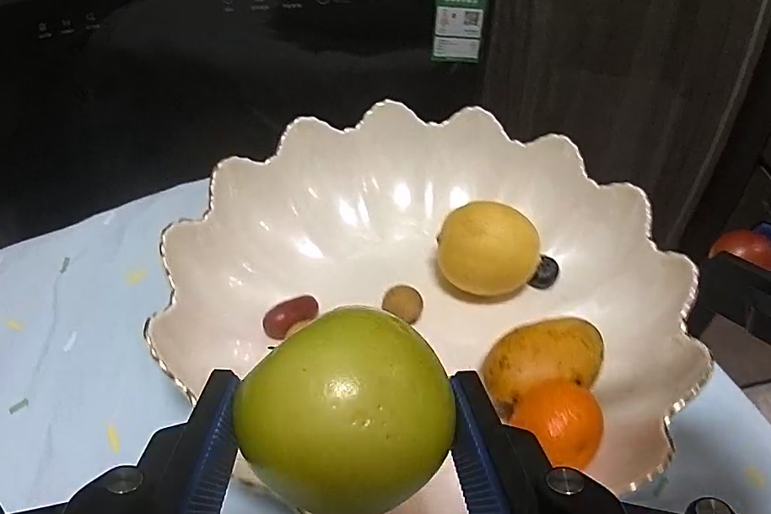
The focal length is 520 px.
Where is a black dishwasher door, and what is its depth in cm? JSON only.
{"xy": [214, 66], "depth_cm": 45.6}
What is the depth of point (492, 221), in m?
0.280
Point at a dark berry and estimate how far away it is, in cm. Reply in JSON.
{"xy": [545, 272], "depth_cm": 30.8}
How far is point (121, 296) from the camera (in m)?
0.318
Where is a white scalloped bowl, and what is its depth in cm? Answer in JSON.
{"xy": [349, 201], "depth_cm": 34.2}
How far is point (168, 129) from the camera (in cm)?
50.6
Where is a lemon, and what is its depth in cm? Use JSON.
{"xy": [488, 249], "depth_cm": 27.8}
